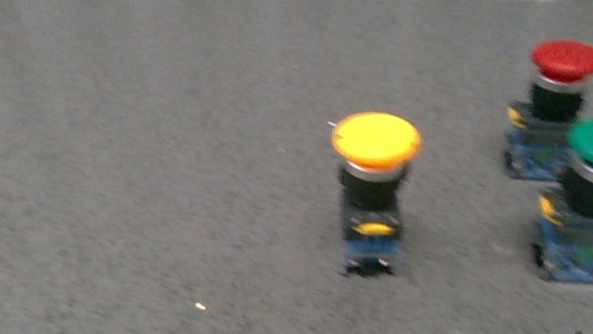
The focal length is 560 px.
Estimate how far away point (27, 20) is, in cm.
61.4
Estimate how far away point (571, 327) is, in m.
0.255
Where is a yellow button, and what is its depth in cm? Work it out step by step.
Position in the image: (379, 142)
Opposite edges: (332, 141), (419, 141)
Size in the image = 419 - 332 = 87 px
Real size ≈ 3.8 cm
Depth = focal length * real size / size in the image = 560 * 3.8 / 87 = 24.5 cm
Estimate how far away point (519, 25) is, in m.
0.537
